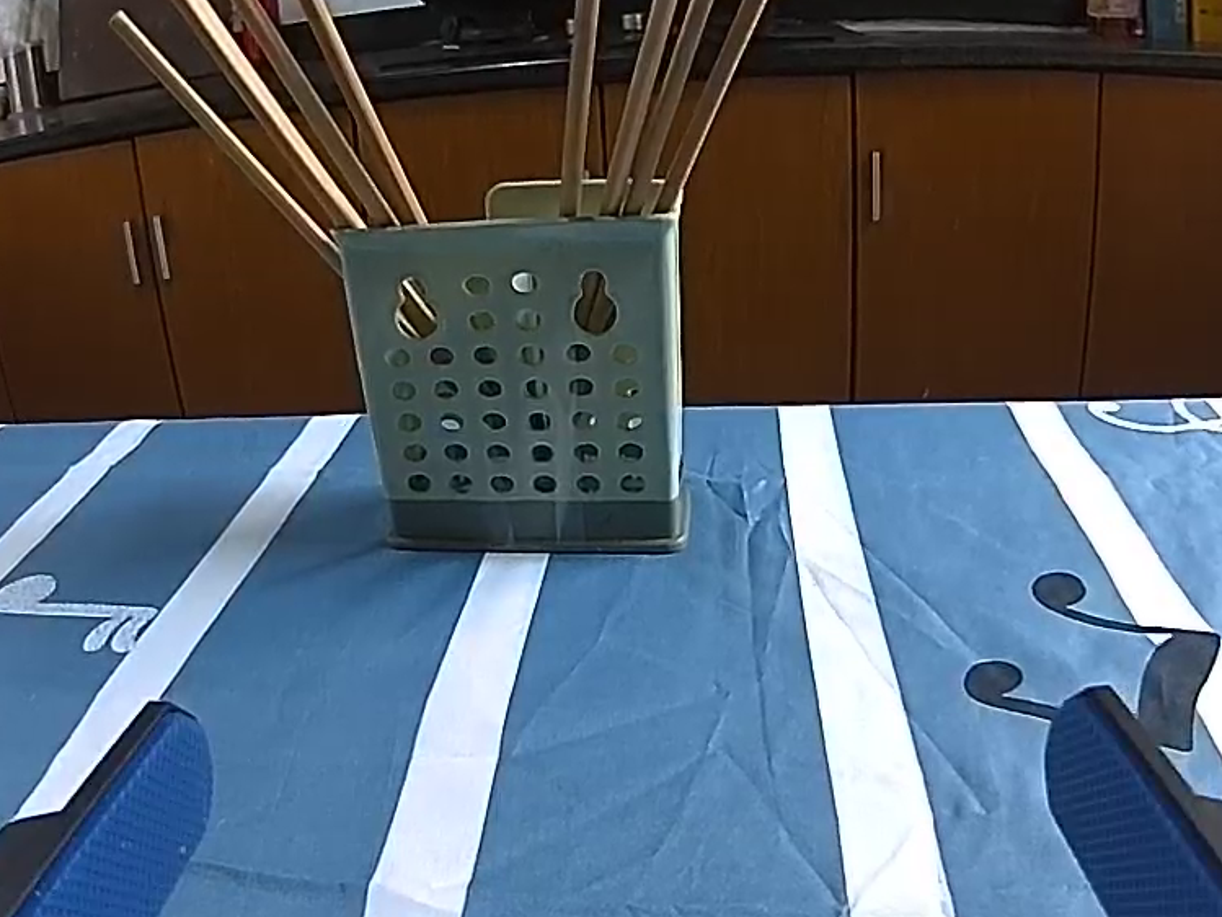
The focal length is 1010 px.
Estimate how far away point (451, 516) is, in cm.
42.2
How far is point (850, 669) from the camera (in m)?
0.337
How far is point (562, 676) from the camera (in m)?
0.342
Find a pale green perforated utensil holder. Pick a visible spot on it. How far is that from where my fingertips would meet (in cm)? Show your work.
Where the fingertips would meet: at (642, 693), depth ≈ 12.9 cm
Pale green perforated utensil holder: at (519, 338), depth ≈ 38.3 cm
Forward = object depth - fingertip depth = 38.3 - 12.9 = 25.4 cm
Right of the fingertips ≈ -4.5 cm
Down from the fingertips ≈ -6.6 cm
Distance = √(forward² + right² + down²) = √(25.4² + (-4.5)² + (-6.6)²) = 26.6 cm
